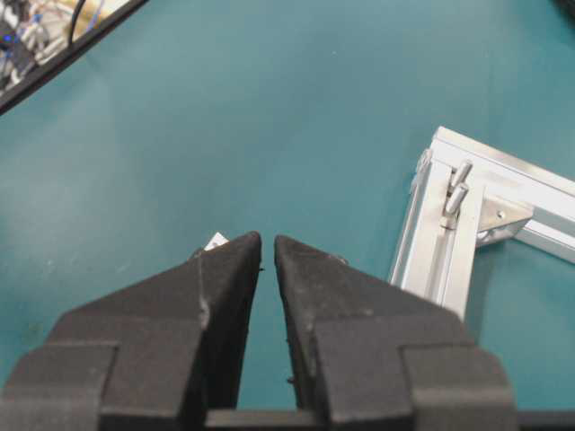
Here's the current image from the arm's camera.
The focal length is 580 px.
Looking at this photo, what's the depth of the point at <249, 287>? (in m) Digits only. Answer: 0.14
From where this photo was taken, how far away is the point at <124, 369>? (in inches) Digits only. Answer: 3
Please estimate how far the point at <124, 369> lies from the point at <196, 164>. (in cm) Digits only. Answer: 20
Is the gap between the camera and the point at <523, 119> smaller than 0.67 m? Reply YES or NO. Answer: YES
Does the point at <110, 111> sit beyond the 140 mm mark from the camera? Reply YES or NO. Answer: YES
